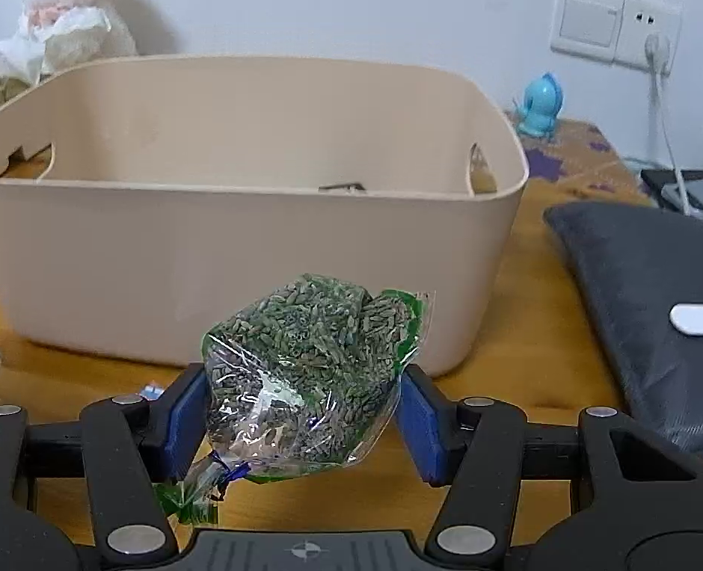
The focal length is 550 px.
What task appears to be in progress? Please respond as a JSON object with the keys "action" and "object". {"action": "holding, possibly to pick up or place", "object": "clear bag of dried plant material"}
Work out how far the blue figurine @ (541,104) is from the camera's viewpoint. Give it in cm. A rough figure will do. Its depth is about 57 cm.
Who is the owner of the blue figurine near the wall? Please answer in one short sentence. The photo does not show who owns the figurine.
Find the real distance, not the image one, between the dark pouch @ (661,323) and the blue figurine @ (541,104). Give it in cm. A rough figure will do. My estimate is 37 cm.
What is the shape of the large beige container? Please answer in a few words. Rectangular with rounded corners.
